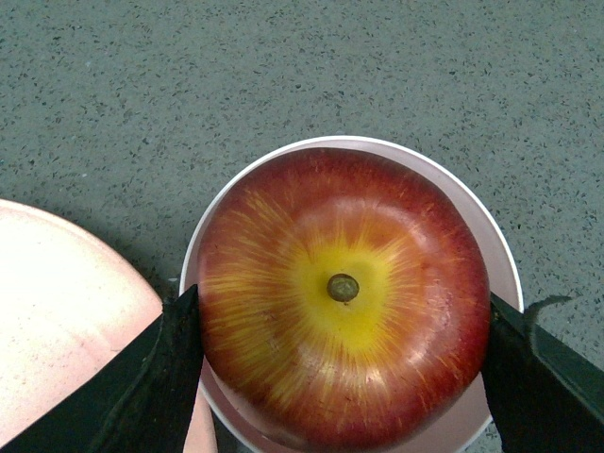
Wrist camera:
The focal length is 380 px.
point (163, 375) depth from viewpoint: 7.1 centimetres
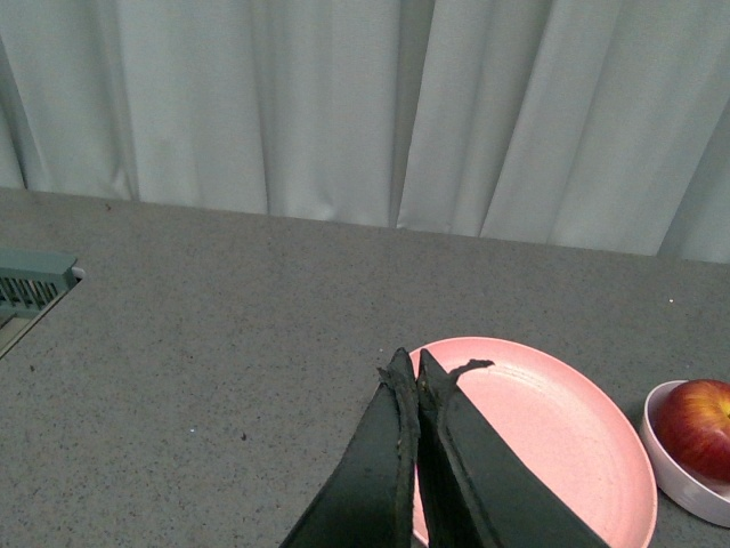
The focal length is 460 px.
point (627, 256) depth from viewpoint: 67.1 centimetres
